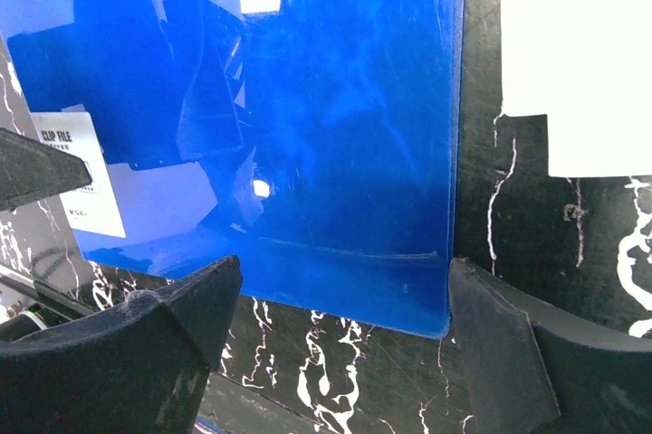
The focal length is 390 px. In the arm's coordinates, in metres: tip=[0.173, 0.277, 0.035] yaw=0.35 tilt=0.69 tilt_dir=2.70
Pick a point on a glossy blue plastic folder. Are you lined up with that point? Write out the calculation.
Glossy blue plastic folder: at (272, 106)
Where the gripper would land if lowered straight down: (367, 245)
Gap right in the image ≈ -0.044 m
Gap up in the image ≈ 0.055 m
Image right, in the arm's axes = (cos(yaw), sin(yaw)) = (cos(0.35), sin(0.35)) = (0.939, 0.343)
Image up, in the arm's axes = (-sin(yaw), cos(yaw)) = (-0.343, 0.939)
Move = gap right × image right + gap up × image up = -0.044 × (0.939, 0.343) + 0.055 × (-0.343, 0.939) = (-0.060, 0.037) m
Goal = tip + move = (0.173, 0.277) + (-0.060, 0.037) = (0.113, 0.314) m
Distance to move = √((-0.060)² + 0.037²) = 0.070 m
Lined up (within 0.02 m)? 0.070 ≥ 0.02, so no
